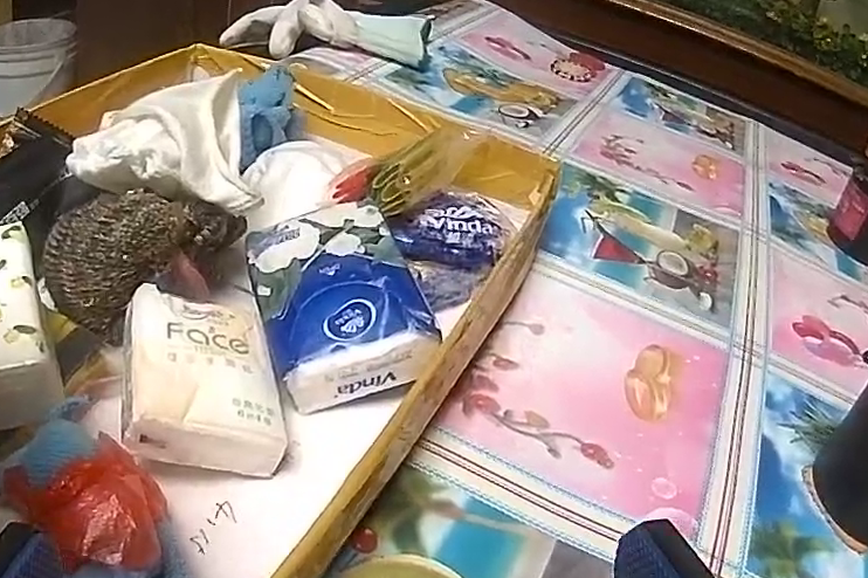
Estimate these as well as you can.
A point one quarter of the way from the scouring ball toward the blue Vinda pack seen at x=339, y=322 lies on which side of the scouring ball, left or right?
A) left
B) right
B
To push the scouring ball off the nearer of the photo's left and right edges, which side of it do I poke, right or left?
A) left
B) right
B
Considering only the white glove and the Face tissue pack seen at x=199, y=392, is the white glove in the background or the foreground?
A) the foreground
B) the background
B
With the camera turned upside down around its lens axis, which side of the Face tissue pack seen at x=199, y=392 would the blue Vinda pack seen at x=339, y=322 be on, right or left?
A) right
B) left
B
